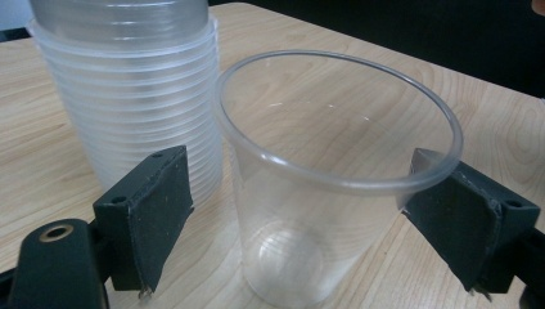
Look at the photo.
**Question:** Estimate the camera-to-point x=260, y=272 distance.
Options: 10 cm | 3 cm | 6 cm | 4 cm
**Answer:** 10 cm

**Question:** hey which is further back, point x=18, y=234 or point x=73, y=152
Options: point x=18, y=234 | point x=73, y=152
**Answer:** point x=73, y=152

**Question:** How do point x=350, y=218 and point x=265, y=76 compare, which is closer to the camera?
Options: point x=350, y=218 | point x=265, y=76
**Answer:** point x=350, y=218

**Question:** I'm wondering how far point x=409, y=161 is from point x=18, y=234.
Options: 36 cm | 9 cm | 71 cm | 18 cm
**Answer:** 18 cm

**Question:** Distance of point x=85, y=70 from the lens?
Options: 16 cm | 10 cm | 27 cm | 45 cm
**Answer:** 10 cm

